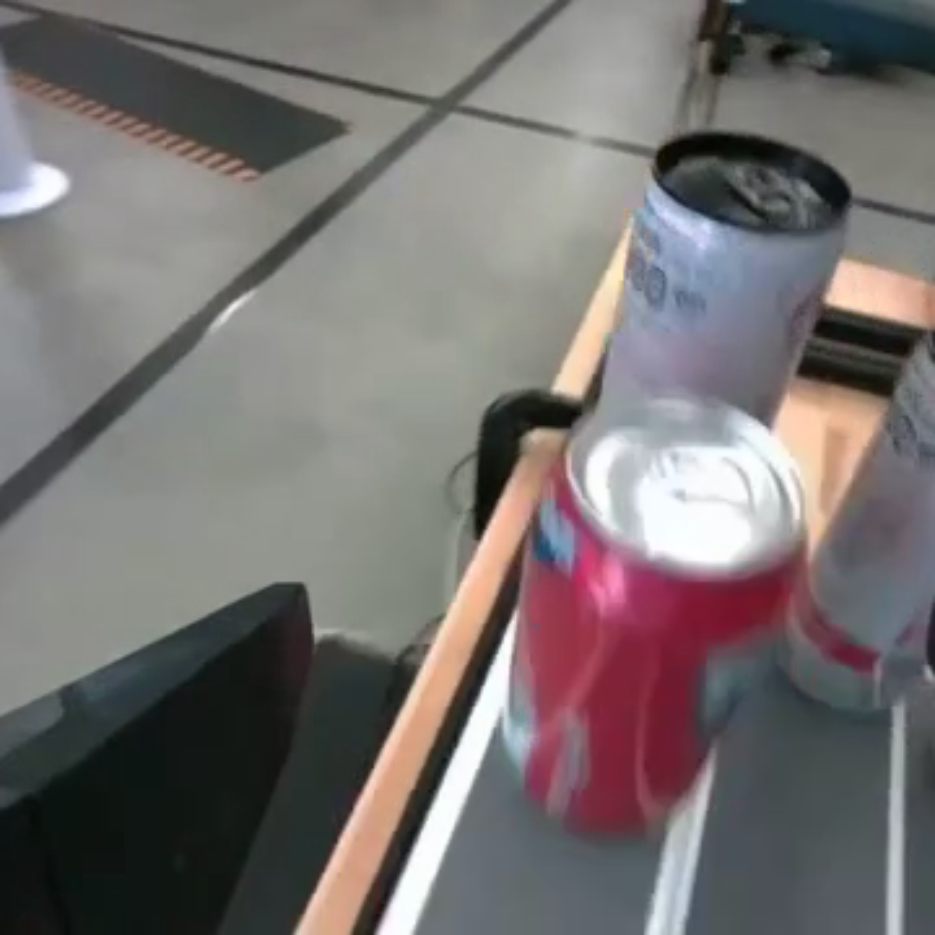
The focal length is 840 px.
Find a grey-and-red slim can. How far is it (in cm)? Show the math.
Pixel: (738, 222)
Edge pixels: (628, 258), (821, 297)
Size in the image = √((821 - 628)² + (297 - 258)²) = 197 px
Actual size ≈ 5.3 cm
Depth = focal length · actual size / size in the image = 840 · 5.3 / 197 = 22.6 cm
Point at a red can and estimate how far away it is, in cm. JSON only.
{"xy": [663, 559], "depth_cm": 17.1}
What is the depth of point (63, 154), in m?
2.437
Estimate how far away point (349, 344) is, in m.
1.937
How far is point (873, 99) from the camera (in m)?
3.311
